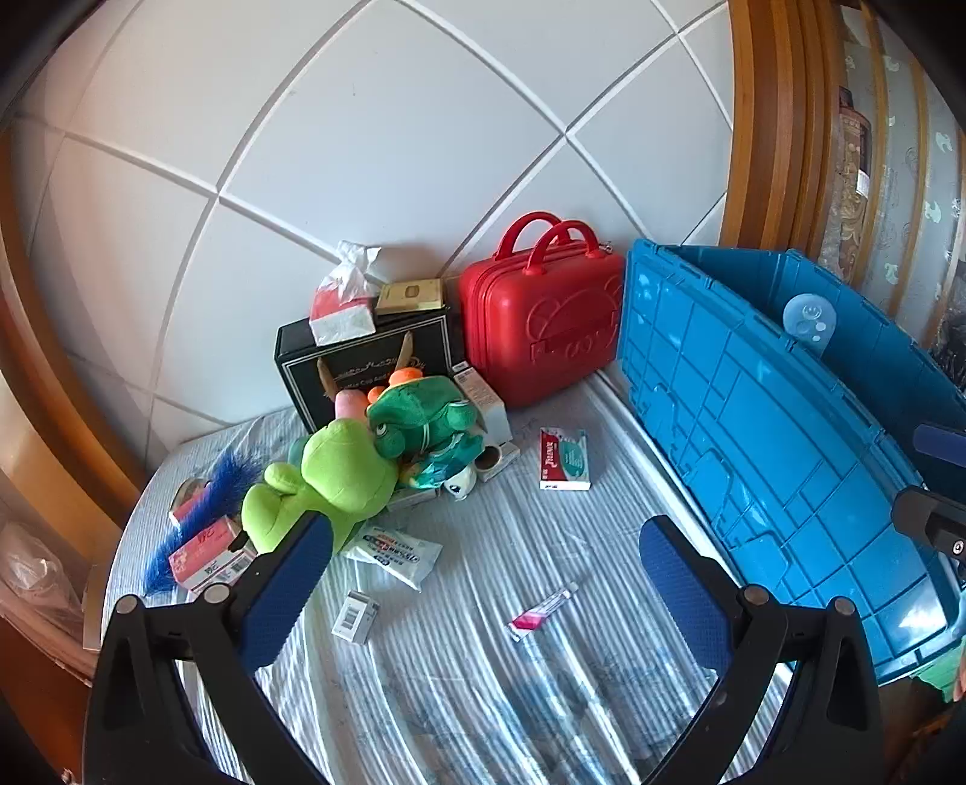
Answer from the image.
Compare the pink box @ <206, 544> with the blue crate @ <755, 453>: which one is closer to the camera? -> The blue crate.
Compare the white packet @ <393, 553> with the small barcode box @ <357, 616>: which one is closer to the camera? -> The small barcode box.
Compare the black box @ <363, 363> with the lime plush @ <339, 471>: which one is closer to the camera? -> The lime plush.
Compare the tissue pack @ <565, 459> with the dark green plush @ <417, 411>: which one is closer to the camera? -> The dark green plush.
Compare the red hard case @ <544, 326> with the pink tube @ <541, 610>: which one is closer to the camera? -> The pink tube.
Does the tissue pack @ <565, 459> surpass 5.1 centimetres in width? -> Yes.
